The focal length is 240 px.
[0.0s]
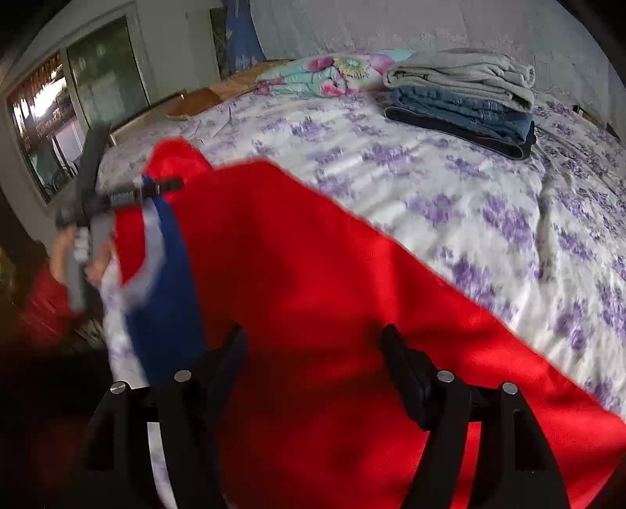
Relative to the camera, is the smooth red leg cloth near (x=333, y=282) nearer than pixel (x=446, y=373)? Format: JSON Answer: {"value": false}
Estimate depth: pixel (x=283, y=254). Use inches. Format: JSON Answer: {"value_in": 5.5}
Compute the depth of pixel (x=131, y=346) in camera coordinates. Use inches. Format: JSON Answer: {"value_in": 5.1}
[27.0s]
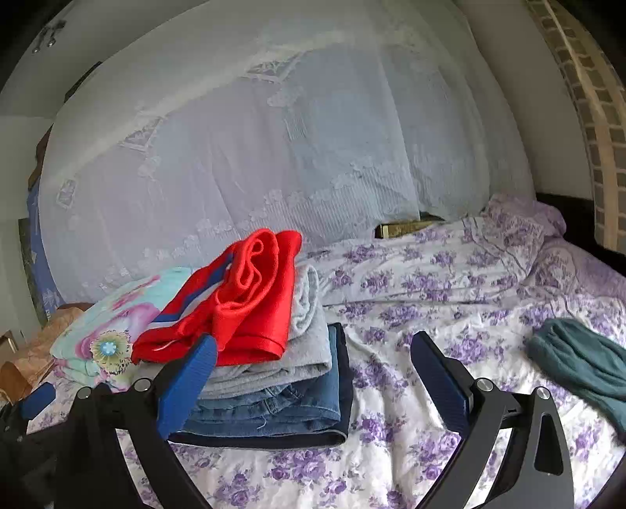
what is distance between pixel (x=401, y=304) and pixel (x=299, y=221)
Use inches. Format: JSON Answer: {"value_in": 11.5}
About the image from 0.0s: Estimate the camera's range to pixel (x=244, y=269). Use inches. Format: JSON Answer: {"value_in": 5.6}
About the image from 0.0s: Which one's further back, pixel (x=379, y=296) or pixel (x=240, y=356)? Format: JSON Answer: {"value": "pixel (x=379, y=296)"}
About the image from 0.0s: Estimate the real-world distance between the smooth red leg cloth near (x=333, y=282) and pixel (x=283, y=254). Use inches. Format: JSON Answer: {"value_in": 1.4}
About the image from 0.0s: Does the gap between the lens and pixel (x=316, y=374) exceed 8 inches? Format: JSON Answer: {"value": false}
